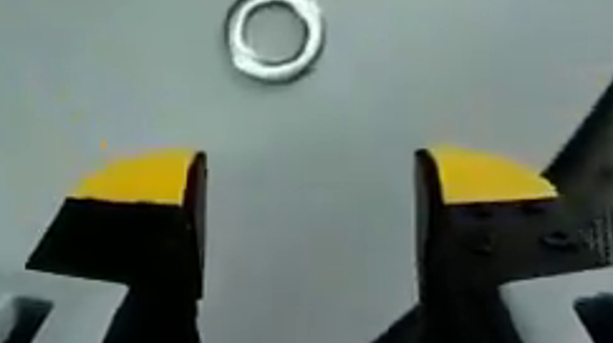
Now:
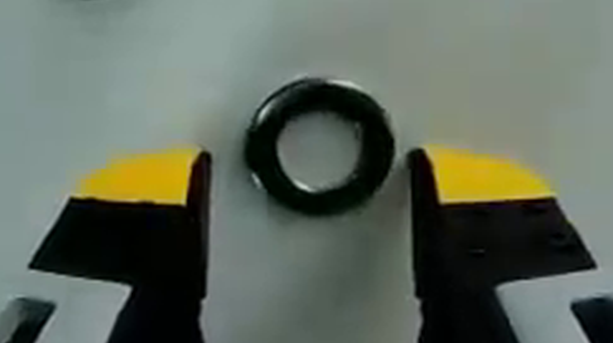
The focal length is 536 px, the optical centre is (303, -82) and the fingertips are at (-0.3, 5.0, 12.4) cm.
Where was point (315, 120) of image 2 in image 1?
[273, 14]
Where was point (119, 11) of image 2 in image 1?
out of view
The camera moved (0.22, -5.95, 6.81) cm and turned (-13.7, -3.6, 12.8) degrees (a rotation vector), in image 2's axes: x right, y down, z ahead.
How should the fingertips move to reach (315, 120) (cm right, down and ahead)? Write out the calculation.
Match in image 1: (273, 14)
Lens distortion: small
With the camera's turn undone = (273, 14) rotated by (13.7, 3.6, -12.8) degrees = (314, -114)
Disparity in y = -114 - 120 = -234 px
Pixels from centre = -114 - (-82) = -32 px
Depth = (focal length * move down - pixels from centre * move ahead) / disparity = (536 * (-5.95) - (-32) * 6.81) / (-234) = (-3189.2 - (-217.92)) / (-234) = -2971.28 / (-234) = 12.7 cm
Right of the camera: about 0.3 cm
Down from the camera: about 5.0 cm
Offset = (right, down, depth) - fingertips = (0.3, 5.0, 12.7) - (-0.3, 5.0, 12.4) = (0.6, 0.0, 0.3) cm
Between the fingers? yes
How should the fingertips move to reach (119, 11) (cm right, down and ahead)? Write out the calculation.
Match in image 1: out of view, so can't triangulate
Depth: about 13.0 cm
Right of the camera: about -4.7 cm
Down from the camera: about 2.4 cm
Offset = (right, down, depth) - fingertips = (-4.7, 2.4, 13.0) - (-0.3, 5.0, 12.4) = (-4.4, -2.6, 0.6) cm
Between the fingers? no
